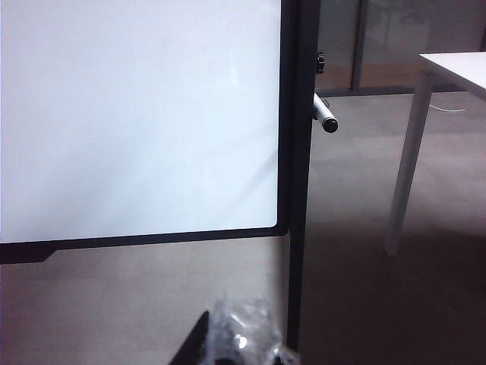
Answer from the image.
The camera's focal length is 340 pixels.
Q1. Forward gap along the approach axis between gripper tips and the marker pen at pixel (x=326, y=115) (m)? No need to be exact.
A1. Around 0.28 meters forward.

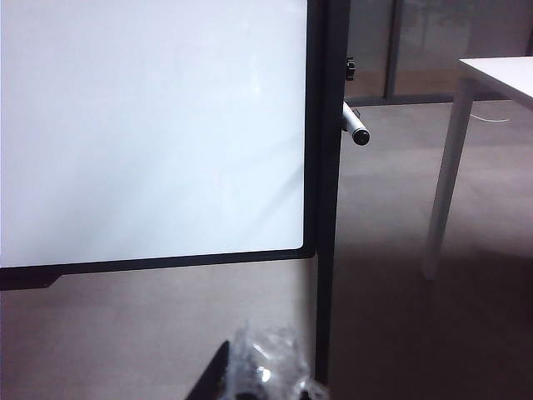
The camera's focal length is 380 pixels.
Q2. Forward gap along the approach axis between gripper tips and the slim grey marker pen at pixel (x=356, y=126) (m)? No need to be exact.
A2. Around 0.29 meters forward.

